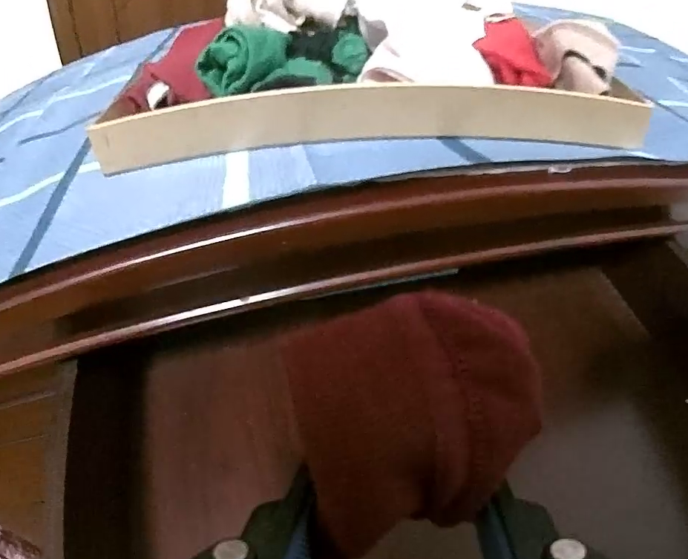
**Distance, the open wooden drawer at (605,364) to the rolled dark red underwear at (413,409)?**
282 millimetres

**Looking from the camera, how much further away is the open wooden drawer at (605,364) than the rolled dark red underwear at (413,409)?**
212 millimetres

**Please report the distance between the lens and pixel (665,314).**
284 millimetres

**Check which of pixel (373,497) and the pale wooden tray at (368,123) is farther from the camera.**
the pale wooden tray at (368,123)

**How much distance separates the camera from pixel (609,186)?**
204 millimetres

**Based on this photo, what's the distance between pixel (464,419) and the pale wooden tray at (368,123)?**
172 millimetres

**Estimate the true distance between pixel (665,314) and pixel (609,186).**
154 millimetres

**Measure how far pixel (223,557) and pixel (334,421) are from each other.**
34 millimetres

